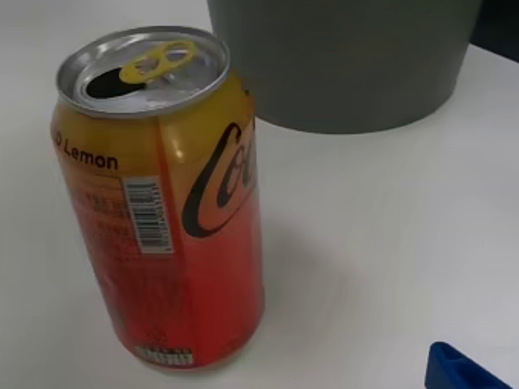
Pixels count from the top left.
The can lies at roughly 7.1 inches from the camera.
Lengthwise, the can comes in at around 5.1 inches.
The can has a width of 2.4 inches.
